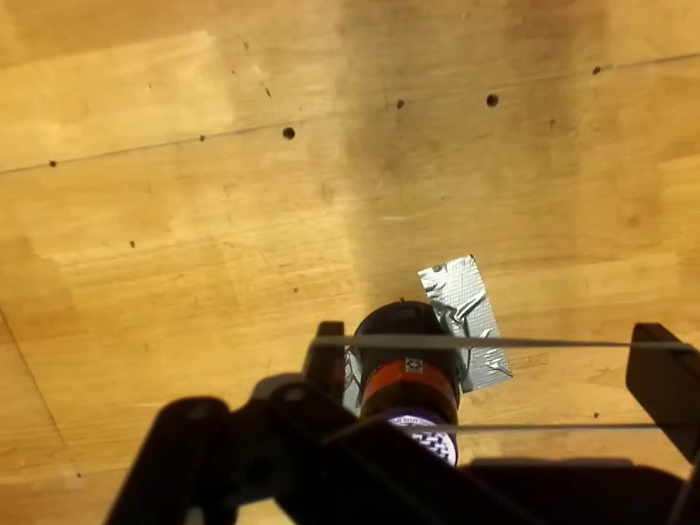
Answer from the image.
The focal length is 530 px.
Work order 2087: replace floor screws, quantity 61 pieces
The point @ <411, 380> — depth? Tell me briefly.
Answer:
Roughly 369 mm.
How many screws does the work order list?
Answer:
The work order lists 61 pieces.
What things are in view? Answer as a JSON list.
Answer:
["wooden surface", "silver tape", "dark round object with an orange band and a purple and white end", "black gripper", "thin pale bands"]
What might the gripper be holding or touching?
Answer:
Possibly the dark, orange-banded object between its jaws
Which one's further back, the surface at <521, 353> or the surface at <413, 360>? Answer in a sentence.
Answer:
The surface at <521, 353> is the farther one.
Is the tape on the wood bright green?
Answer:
No, the tape on the wood is silver.
